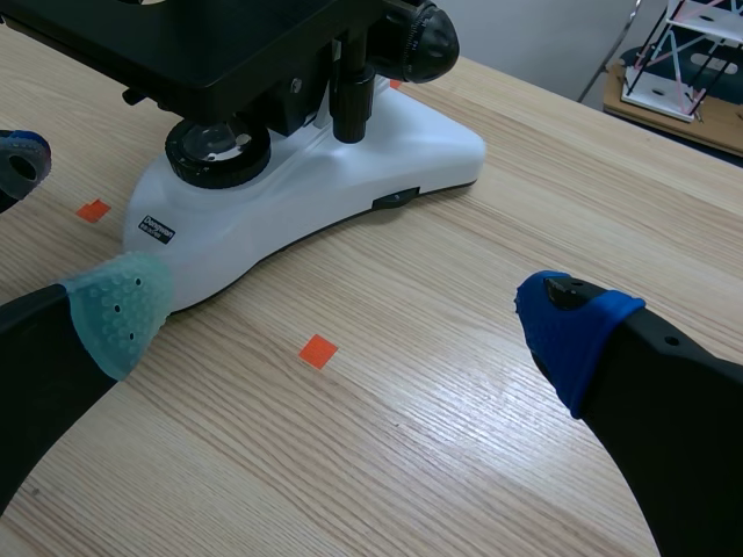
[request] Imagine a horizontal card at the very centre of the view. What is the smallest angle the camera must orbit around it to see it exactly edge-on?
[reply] 57 deg
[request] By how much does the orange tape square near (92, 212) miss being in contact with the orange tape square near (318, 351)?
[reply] 19.6 cm
